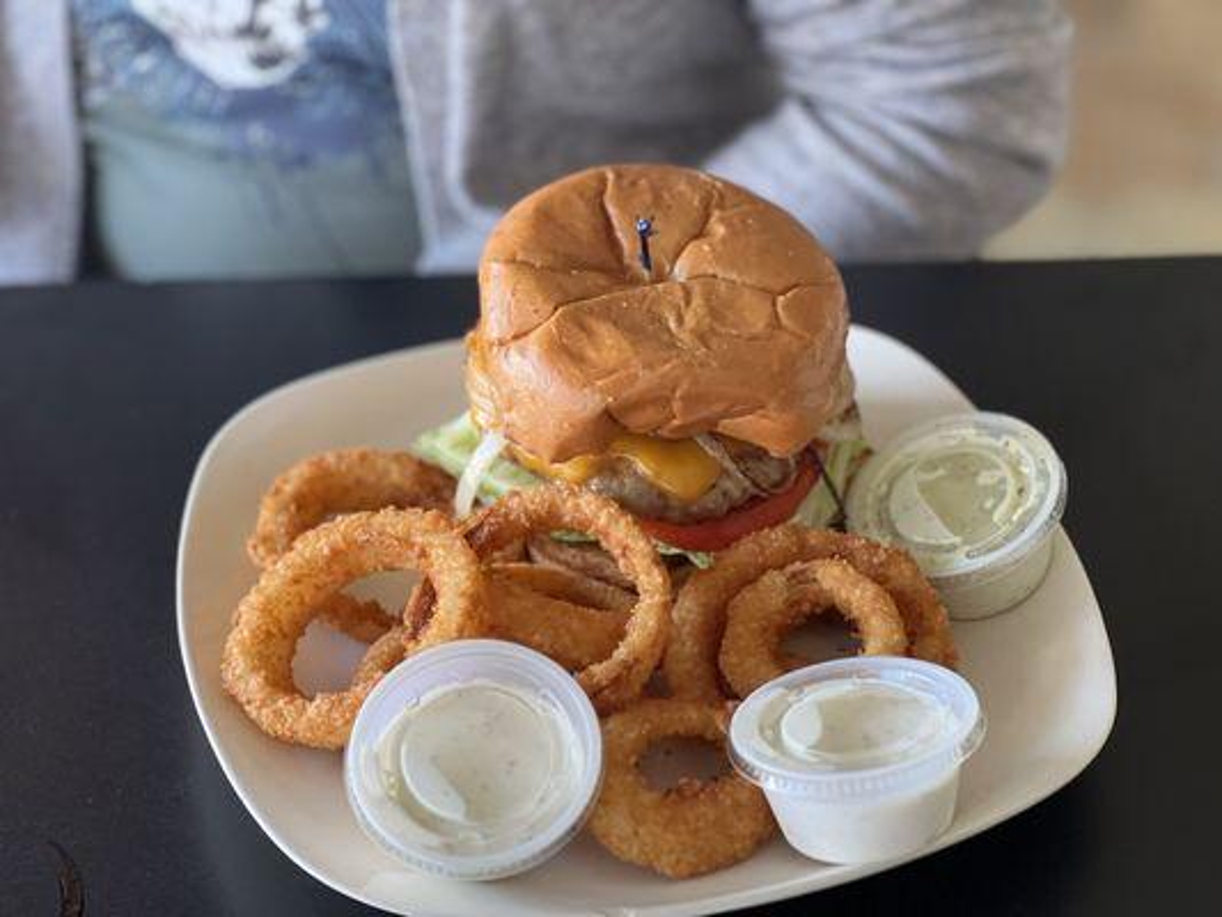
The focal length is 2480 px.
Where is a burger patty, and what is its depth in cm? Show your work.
Location: (711, 500)
Endpoints: (590, 489), (796, 471)
Size in pixels = √((796 - 590)² + (489 - 471)²) = 207 px
True size ≈ 6.2 cm
Depth = focal length · true size / size in pixels = 2480 · 6.2 / 207 = 74.3 cm
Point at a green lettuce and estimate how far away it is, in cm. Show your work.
Location: (517, 477)
Endpoints: (411, 450), (842, 491)
Size in pixels = √((842 - 411)² + (491 - 450)²) = 433 px
True size ≈ 13.6 cm
Depth = focal length · true size / size in pixels = 2480 · 13.6 / 433 = 77.9 cm
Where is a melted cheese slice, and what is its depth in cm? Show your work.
Location: (649, 461)
Endpoints: (514, 455), (721, 468)
Size in pixels = √((721 - 514)² + (468 - 455)²) = 207 px
True size ≈ 6.0 cm
Depth = focal length · true size / size in pixels = 2480 · 6.0 / 207 = 71.9 cm
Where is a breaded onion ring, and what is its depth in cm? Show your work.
Location: (776, 555)
Endpoints: (672, 617), (927, 581)
Size in pixels = √((927 - 672)² + (617 - 581)²) = 258 px
True size ≈ 7.3 cm
Depth = focal length · true size / size in pixels = 2480 · 7.3 / 258 = 70.2 cm
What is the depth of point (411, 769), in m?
0.646
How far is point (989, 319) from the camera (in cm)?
86.6
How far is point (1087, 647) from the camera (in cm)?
69.6
